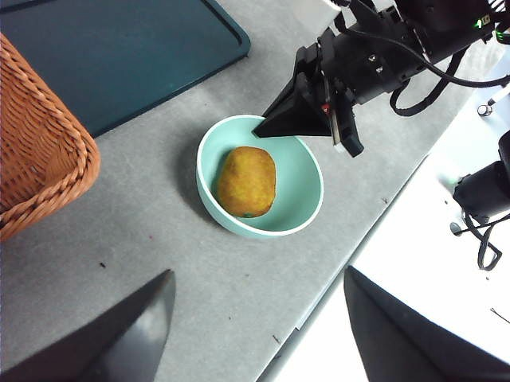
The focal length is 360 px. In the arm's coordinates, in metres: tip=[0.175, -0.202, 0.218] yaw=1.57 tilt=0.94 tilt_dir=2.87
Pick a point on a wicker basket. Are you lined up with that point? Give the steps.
Wicker basket: pixel (50, 159)
Spot straight below the gripper: (176, 351)
Offset right in the image ~ -0.116 m
Offset up in the image ~ 0.126 m
Image right, in the arm's axes = (cos(yaw), sin(yaw)) = (cos(1.57), sin(1.57)) = (0.001, 1.000)
Image up, in the arm's axes = (-sin(yaw), cos(yaw)) = (-1.000, 0.001)
Move = offset right * image right + offset up * image up = -0.116 * (0.001, 1.000) + 0.126 * (-1.000, 0.001) = (-0.126, -0.116) m
New position = tip + move = (0.175, -0.202) + (-0.126, -0.116) = (0.049, -0.318) m
Distance to move = sqrt((-0.126)**2 + (-0.116)**2) = 0.171 m
Lined up (within 0.02 m)? 0.171 >= 0.02, so no
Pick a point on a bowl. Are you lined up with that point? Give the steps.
Bowl: pixel (300, 185)
Spot straight below the gripper: (176, 351)
Offset right in the image ~ 0.098 m
Offset up in the image ~ 0.151 m
Image right, in the arm's axes = (cos(yaw), sin(yaw)) = (cos(1.57), sin(1.57)) = (0.001, 1.000)
Image up, in the arm's axes = (-sin(yaw), cos(yaw)) = (-1.000, 0.001)
Move = offset right * image right + offset up * image up = 0.098 * (0.001, 1.000) + 0.151 * (-1.000, 0.001) = (-0.151, 0.098) m
New position = tip + move = (0.175, -0.202) + (-0.151, 0.098) = (0.024, -0.104) m
Distance to move = sqrt((-0.151)**2 + 0.098**2) = 0.180 m
Lined up (within 0.02 m)? 0.180 >= 0.02, so no
